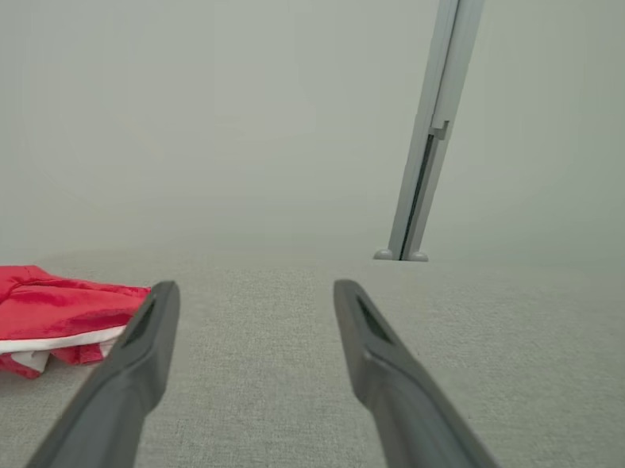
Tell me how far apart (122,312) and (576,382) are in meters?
0.346

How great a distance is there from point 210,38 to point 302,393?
63.9 cm

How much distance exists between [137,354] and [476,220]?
2.812ft

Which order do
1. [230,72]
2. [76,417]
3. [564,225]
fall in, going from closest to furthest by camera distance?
[76,417], [230,72], [564,225]

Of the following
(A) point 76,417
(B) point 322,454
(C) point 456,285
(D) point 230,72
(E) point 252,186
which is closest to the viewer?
(A) point 76,417

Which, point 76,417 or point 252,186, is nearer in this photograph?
point 76,417

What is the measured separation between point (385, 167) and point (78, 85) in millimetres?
600

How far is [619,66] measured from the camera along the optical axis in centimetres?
74.4

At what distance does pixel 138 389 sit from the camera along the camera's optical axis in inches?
2.82

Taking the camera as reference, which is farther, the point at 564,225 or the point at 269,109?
the point at 564,225

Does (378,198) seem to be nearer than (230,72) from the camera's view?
No

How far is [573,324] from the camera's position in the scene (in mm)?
387

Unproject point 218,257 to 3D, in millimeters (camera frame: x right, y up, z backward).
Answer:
(-116, -28, -471)

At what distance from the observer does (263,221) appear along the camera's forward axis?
2.688 feet

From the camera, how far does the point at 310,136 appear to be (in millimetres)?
759

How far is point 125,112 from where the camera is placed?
715 millimetres

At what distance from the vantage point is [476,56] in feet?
2.378

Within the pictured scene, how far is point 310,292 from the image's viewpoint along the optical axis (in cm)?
40.0

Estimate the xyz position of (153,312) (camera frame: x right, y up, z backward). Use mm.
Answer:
(-37, -18, -87)

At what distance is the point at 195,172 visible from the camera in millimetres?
769

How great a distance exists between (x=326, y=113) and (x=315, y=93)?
4.1 centimetres

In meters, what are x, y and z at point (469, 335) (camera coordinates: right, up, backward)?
(0.136, -0.088, -0.349)

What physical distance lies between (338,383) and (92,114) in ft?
2.303
